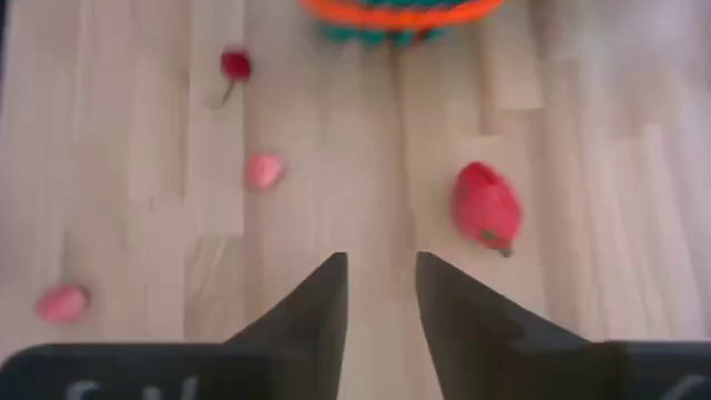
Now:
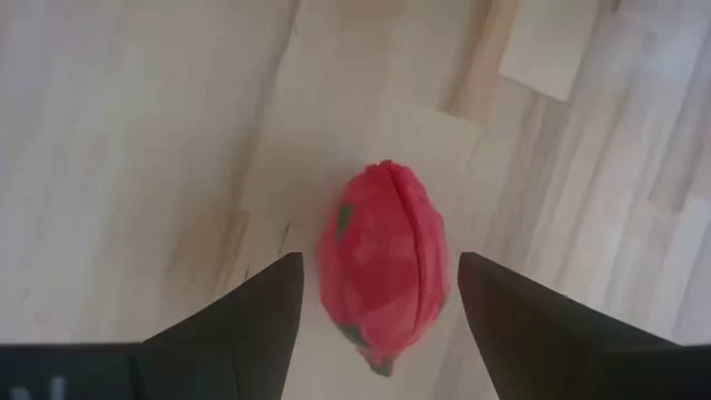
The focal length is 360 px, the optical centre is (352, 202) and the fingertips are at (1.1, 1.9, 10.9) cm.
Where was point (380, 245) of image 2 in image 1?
[481, 196]
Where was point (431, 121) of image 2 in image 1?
[479, 141]
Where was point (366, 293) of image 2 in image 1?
[483, 217]
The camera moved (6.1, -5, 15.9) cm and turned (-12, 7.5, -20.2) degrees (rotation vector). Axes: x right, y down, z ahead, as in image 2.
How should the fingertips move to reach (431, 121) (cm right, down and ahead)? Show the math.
In image 1: (479, 141)
Lens distortion: small
Without the rotation = (479, 141) rotated by (12, -7.5, 20.2) degrees = (460, 106)
Shift in x = 460 − 431 = 29 px
Pixels from centre = 460 − 352 = 108 px
Depth = (focal length × move right − pixels from centre × move ahead) ÷ shift = (360 × 6.1 − 108 × 15.9) ÷ 29 = (2196 − 1717.2) ÷ 29 = 478.8 ÷ 29 = 16.5 cm
Right of the camera = (x − centre x) × depth ÷ focal length = (431 − 352) × 16.5 ÷ 360 = 3.6 cm
Down from the camera = (y − centre y) × depth ÷ focal length = (121 − 202) × 16.5 ÷ 360 = -3.7 cm
From the fingertips = (right, down, depth) − fingertips = (3.6, -3.7, 16.5) − (1.1, 1.9, 10.9) = (2.5, -5.6, 5.6) cm
Between the fingers? no
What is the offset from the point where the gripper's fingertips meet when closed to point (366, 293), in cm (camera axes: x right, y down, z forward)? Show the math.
In image 1: (483, 217)
Lens distortion: small
Without the rotation = (483, 217) rotated by (12, -7.5, 20.2) degrees = (433, 178)
Shift in y = 178 − 293 = -115 px
Pixels from centre = 178 − 202 = -24 px
Depth = (focal length × move down − pixels from centre × move ahead) ÷ shift = (360 × (-5) − (-24) × 15.9) ÷ (-115) = (-1800 − (-381.6)) ÷ (-115) = -1418.4 ÷ (-115) = 12.3 cm
Right of the camera = (x − centre x) × depth ÷ focal length = (366 − 352) × 12.3 ÷ 360 = 0.5 cm
Down from the camera = (y − centre y) × depth ÷ focal length = (293 − 202) × 12.3 ÷ 360 = 3.1 cm
From the fingertips = (right, down, depth) − fingertips = (0.5, 3.1, 12.3) − (1.1, 1.9, 10.9) = (-0.6, 1.2, 1.4) cm
Between the fingers? maybe
